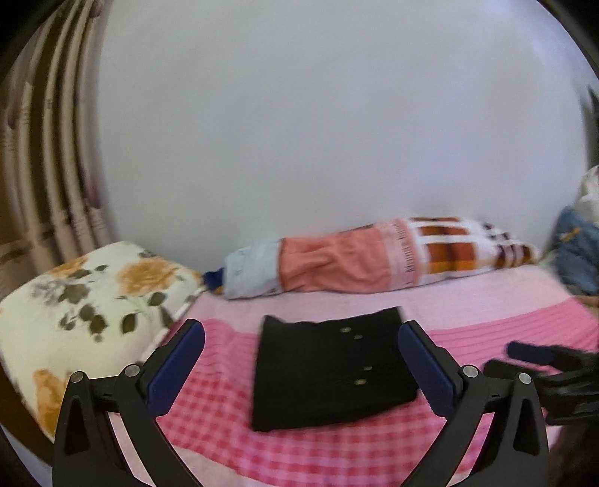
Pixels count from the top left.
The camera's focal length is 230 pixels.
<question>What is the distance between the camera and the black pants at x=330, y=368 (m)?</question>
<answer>0.33 metres</answer>
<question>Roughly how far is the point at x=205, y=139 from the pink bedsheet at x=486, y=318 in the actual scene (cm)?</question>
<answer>88 centimetres</answer>
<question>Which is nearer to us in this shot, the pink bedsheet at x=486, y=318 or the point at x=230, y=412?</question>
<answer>the point at x=230, y=412</answer>
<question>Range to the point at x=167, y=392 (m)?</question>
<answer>0.07 metres</answer>
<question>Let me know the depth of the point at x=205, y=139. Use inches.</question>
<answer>23 inches</answer>
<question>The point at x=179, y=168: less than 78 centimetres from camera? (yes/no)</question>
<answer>yes</answer>
